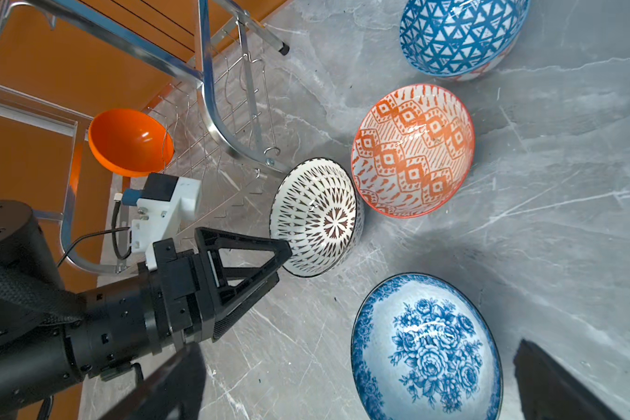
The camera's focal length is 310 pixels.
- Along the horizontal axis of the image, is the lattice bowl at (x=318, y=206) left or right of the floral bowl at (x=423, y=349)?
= left
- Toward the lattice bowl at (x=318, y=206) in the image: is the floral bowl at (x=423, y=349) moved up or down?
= up
